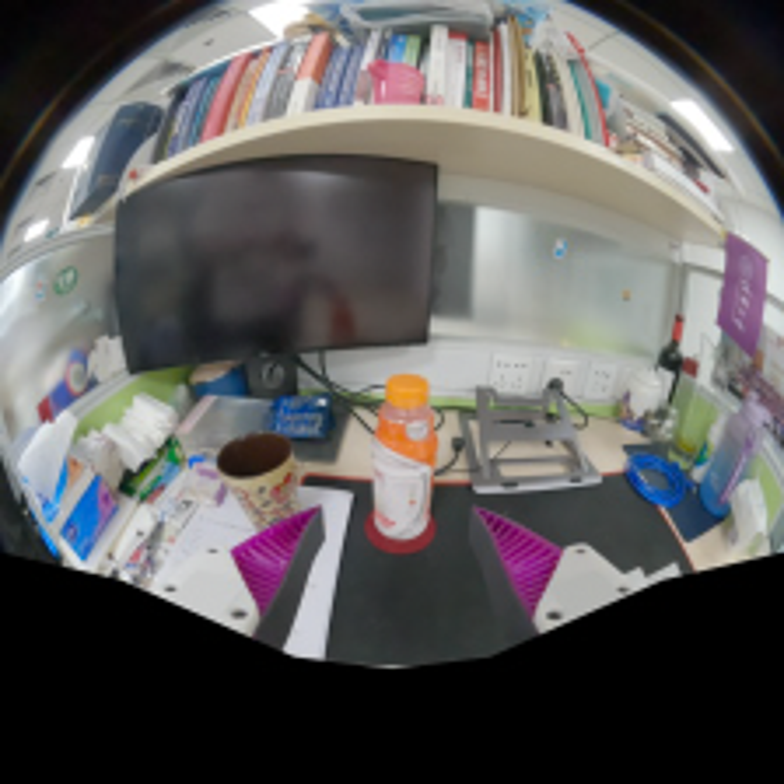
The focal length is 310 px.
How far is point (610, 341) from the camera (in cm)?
55.4
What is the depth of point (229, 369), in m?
0.539
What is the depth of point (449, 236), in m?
0.495
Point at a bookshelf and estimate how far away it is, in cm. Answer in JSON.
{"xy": [467, 141], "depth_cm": 27.7}
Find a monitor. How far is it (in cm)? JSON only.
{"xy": [239, 264], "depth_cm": 38.9}
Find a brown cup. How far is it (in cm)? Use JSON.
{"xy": [271, 460], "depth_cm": 34.9}
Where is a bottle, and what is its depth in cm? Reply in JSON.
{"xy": [407, 442], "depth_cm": 27.1}
